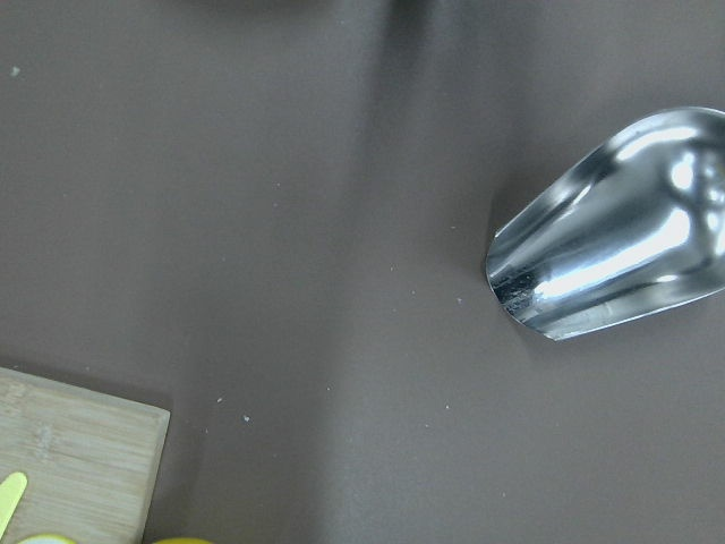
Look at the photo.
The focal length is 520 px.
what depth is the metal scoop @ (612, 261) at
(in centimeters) 28.3cm.
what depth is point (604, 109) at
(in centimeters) 30.3cm.
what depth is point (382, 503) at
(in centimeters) 30.6cm.
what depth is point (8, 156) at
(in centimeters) 31.1cm.
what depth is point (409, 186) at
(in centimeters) 30.6cm.
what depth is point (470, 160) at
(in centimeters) 30.5cm.
